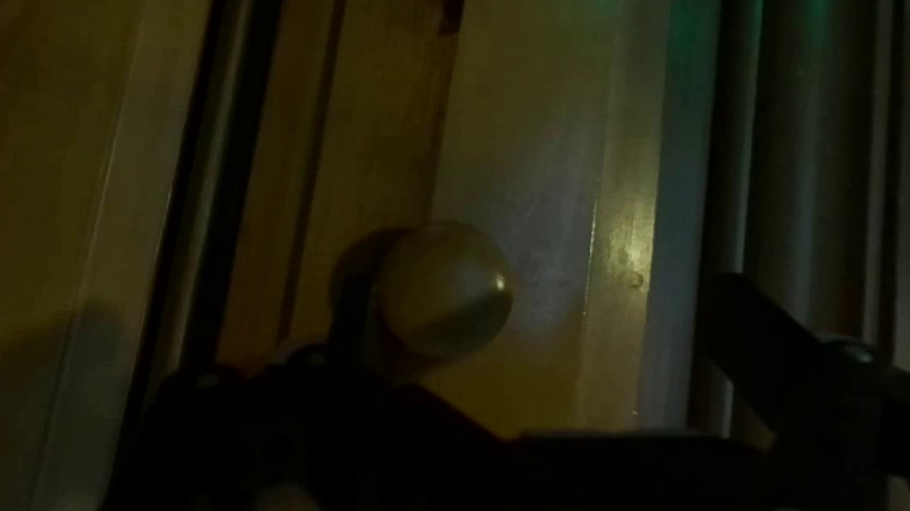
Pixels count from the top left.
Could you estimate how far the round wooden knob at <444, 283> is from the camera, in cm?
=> 19.9
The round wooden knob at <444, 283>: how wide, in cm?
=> 4.5
